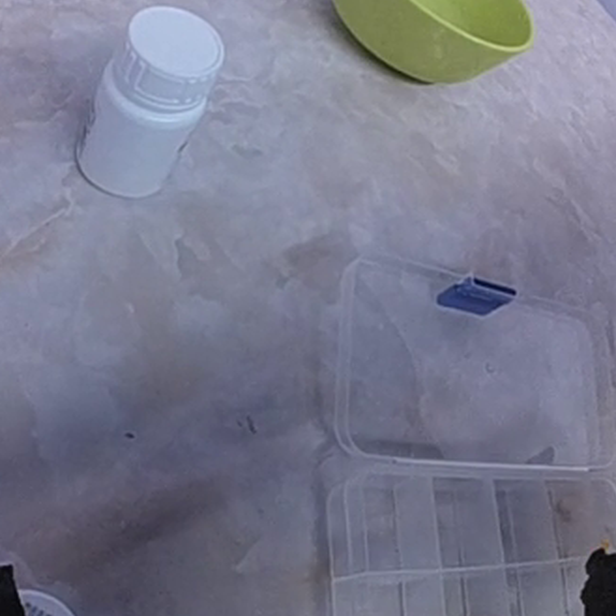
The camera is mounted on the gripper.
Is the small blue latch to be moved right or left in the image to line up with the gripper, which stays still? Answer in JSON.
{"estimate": "left"}
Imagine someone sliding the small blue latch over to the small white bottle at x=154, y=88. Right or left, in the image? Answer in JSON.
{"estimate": "left"}
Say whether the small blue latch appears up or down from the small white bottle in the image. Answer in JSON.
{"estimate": "down"}
